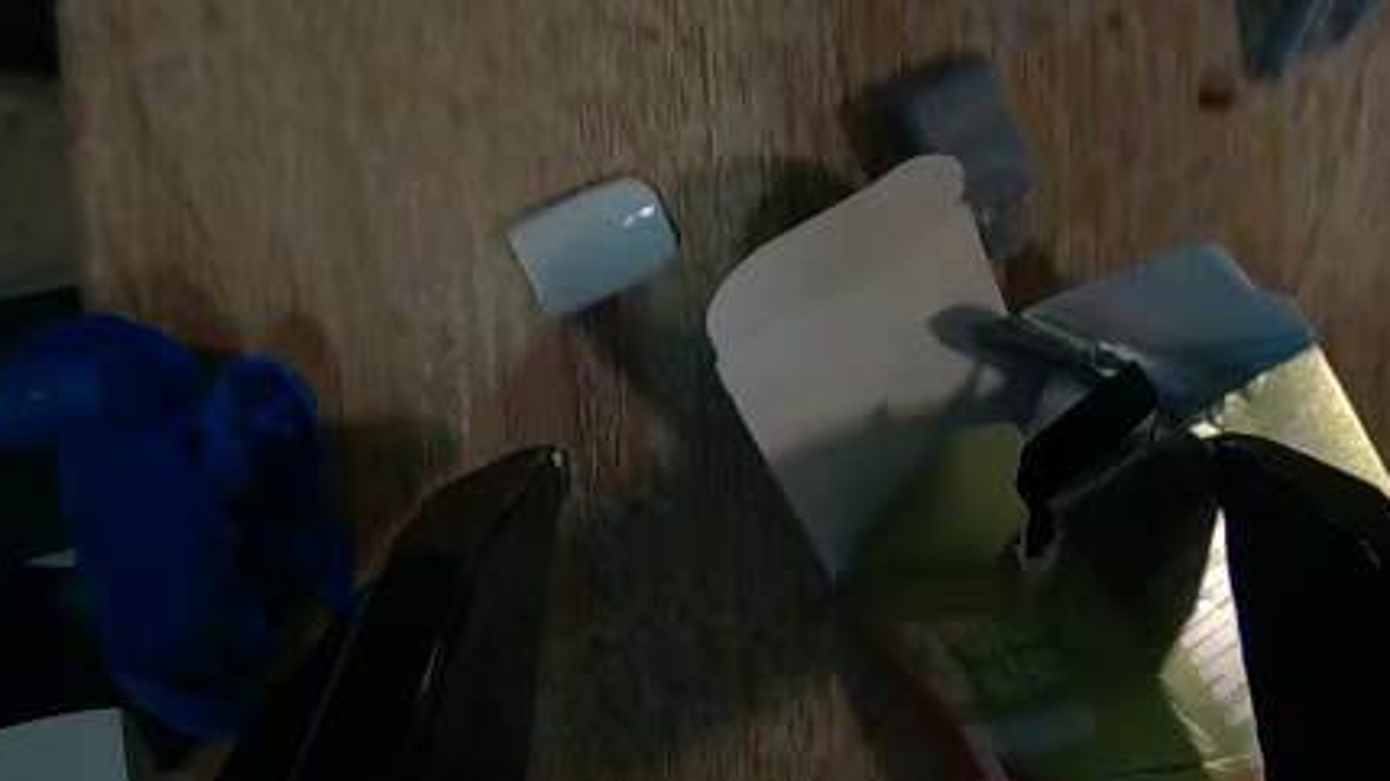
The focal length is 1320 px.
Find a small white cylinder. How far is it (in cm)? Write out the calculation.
Location: (594, 241)
Endpoints: (523, 274), (669, 211)
Apparent span = √((669 − 523)² + (274 − 211)²) = 159 px
True span ≈ 1.6 cm
Depth = focal length × true span / apparent span = 1320 × 1.6 / 159 = 13.3 cm
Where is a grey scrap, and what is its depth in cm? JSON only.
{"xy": [957, 124], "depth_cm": 12.6}
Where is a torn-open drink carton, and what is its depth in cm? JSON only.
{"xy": [1080, 604], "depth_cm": 11.1}
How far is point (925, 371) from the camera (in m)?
0.121
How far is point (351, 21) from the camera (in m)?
0.130
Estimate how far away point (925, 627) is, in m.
0.116
